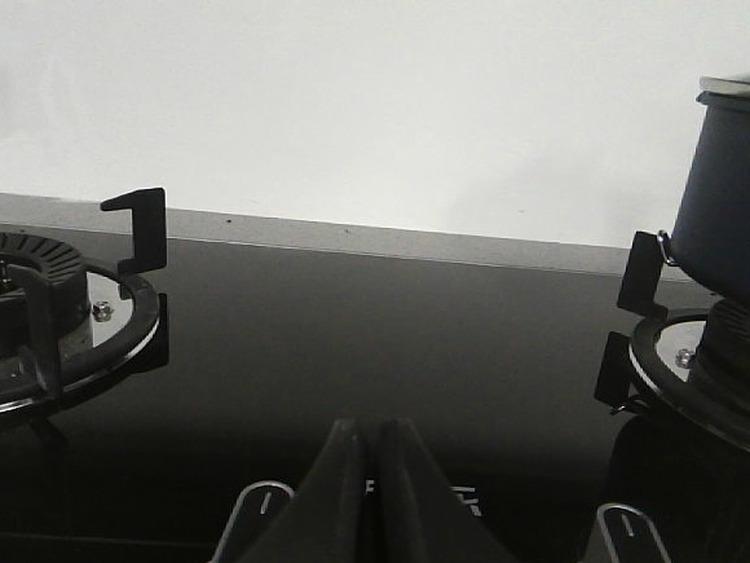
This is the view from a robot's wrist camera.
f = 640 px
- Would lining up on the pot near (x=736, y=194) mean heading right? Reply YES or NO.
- YES
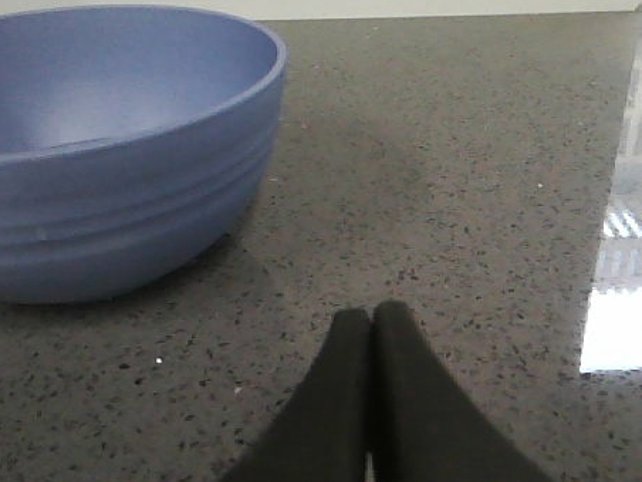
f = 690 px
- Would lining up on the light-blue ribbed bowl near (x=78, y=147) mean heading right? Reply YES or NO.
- NO
